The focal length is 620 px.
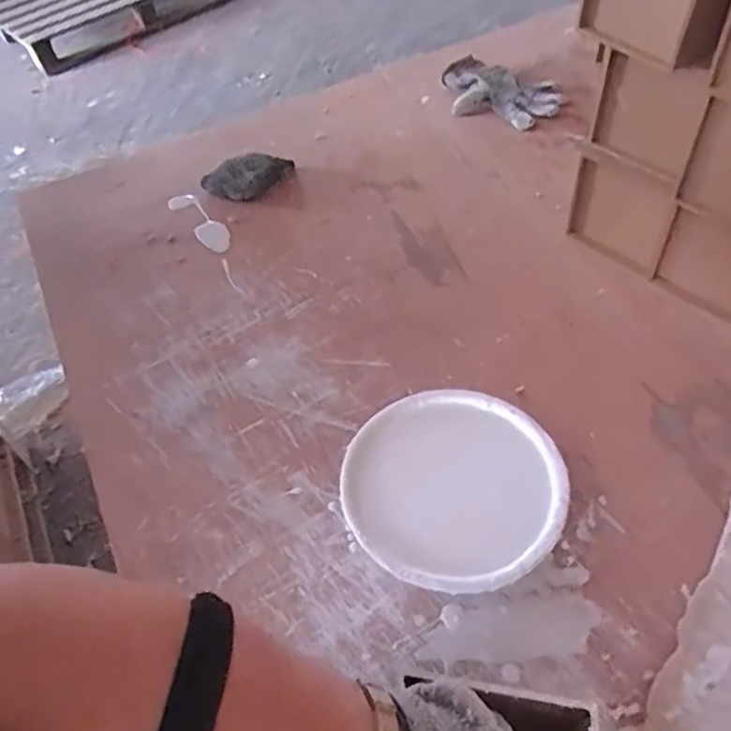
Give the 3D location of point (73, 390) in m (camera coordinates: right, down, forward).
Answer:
(-0.307, 0.026, 0.654)

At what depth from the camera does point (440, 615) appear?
47.7 cm

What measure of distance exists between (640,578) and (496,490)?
0.432 ft

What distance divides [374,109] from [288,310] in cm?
43.6

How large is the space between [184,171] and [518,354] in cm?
51.4

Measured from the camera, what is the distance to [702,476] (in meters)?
0.534

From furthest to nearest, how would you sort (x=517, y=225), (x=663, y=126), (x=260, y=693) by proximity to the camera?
(x=517, y=225)
(x=663, y=126)
(x=260, y=693)

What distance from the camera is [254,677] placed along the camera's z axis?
273mm

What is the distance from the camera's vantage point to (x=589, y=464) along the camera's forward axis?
0.553 metres

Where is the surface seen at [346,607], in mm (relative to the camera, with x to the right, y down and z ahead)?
(-15, 190, 487)

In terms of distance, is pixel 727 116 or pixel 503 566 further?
pixel 727 116

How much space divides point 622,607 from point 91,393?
0.534 m

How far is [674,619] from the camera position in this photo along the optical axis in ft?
1.513

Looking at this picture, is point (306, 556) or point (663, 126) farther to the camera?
point (663, 126)

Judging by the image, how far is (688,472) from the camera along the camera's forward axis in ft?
1.769

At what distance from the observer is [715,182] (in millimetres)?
575

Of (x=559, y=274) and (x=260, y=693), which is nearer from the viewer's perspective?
(x=260, y=693)

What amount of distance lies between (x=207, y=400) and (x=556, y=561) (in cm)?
35.8

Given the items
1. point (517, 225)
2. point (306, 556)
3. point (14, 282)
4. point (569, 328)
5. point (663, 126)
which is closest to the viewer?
point (306, 556)

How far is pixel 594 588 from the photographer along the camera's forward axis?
48.5cm

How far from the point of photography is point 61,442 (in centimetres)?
145.0

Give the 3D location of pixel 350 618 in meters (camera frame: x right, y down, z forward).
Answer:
(-0.011, 0.196, 0.483)

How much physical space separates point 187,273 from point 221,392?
18.9 cm
